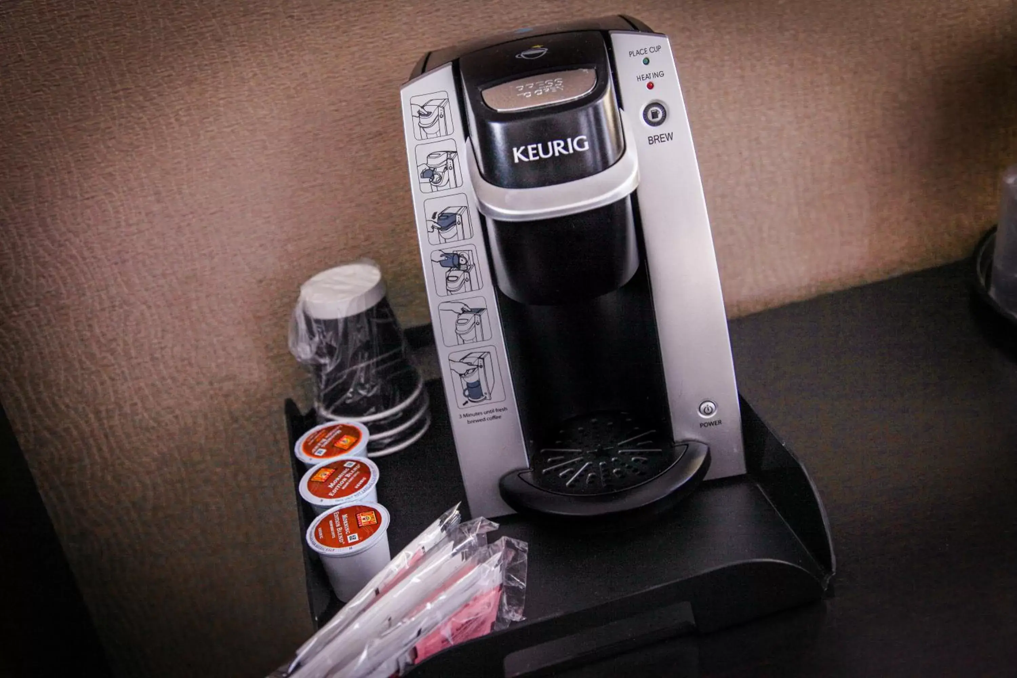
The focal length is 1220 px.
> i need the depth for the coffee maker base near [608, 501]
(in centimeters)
About 74.5cm
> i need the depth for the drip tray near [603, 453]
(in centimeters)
About 79.2cm
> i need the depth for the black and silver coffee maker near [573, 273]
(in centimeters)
About 70.5cm
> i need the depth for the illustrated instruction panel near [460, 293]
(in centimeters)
About 76.6cm
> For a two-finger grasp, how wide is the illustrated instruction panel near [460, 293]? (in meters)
About 0.041m
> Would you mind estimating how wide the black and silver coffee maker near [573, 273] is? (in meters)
About 0.176m
